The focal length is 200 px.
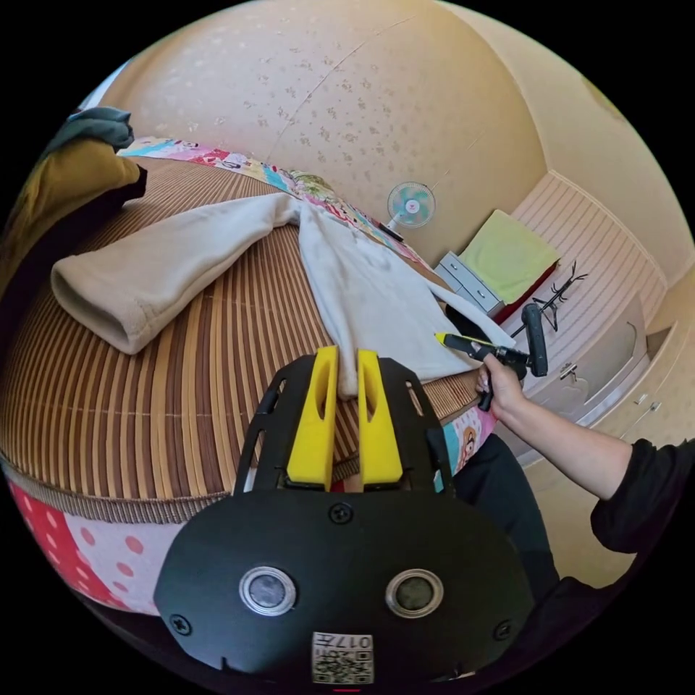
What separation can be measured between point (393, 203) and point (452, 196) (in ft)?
2.998

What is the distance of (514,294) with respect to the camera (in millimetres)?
1896

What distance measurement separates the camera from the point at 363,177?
53.63 inches

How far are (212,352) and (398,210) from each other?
1.898 meters

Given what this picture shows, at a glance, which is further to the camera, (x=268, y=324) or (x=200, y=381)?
(x=268, y=324)

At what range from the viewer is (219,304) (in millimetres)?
167

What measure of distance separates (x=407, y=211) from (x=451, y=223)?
3.212 ft

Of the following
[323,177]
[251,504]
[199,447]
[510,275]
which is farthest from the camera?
[510,275]

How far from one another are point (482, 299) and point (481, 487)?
7.677 ft

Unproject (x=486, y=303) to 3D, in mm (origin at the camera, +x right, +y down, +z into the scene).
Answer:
(1585, -585, 2017)

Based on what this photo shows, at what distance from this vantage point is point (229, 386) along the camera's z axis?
132 mm

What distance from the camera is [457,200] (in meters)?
1.735

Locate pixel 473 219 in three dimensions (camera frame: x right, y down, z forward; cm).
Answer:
(160.0, -173.6, 201.0)

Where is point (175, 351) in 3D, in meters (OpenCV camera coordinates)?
(-0.130, -0.002, 0.119)

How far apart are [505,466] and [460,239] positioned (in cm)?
284.7

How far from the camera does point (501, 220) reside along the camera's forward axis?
187.0 centimetres

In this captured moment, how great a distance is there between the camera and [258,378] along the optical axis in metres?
0.149

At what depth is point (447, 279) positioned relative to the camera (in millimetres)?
2337

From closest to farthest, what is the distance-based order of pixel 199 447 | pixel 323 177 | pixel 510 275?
pixel 199 447 → pixel 323 177 → pixel 510 275

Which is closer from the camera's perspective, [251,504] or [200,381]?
[251,504]

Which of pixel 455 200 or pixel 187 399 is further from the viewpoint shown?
pixel 455 200

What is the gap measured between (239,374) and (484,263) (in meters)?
2.926

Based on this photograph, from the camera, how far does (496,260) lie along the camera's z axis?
201.4 centimetres
